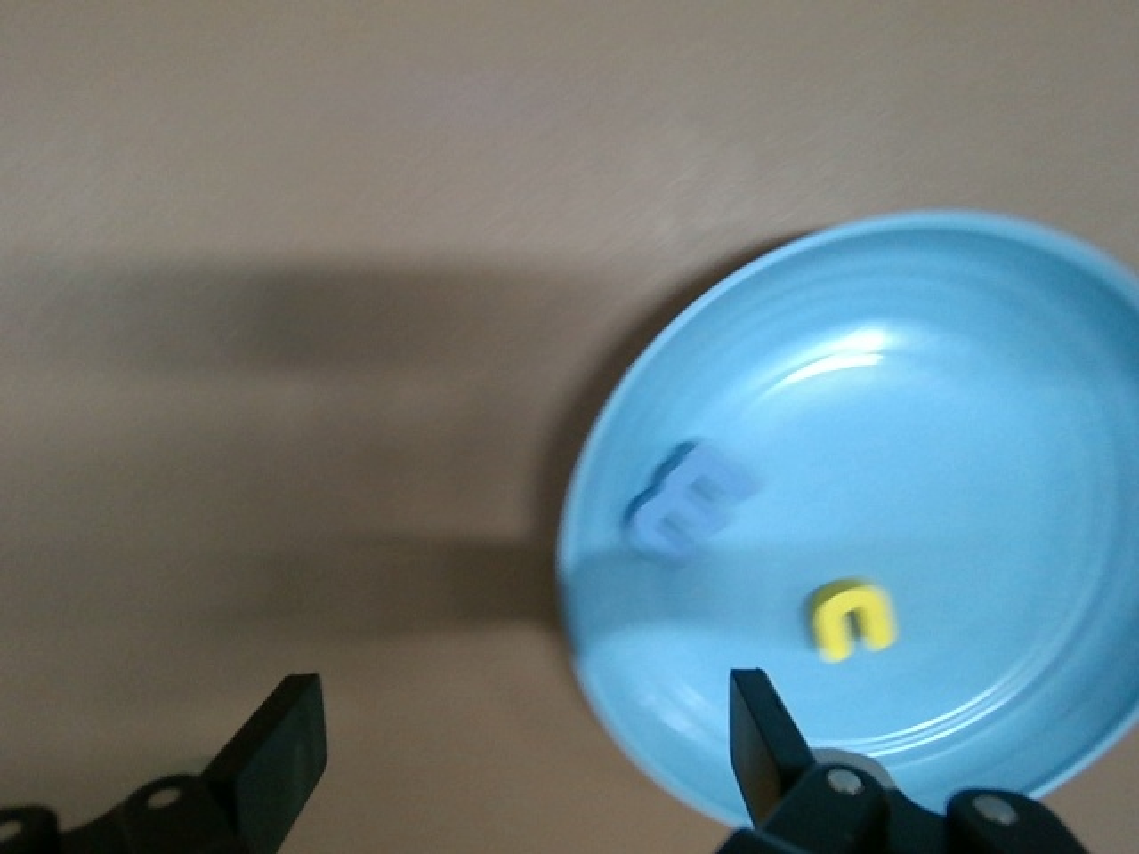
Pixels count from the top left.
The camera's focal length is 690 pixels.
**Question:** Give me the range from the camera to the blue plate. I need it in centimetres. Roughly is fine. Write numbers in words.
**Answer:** Twenty-two centimetres

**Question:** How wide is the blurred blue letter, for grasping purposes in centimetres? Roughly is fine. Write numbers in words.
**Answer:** Four centimetres

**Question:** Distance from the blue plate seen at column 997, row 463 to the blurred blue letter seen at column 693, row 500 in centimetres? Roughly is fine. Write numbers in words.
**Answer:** Ten centimetres

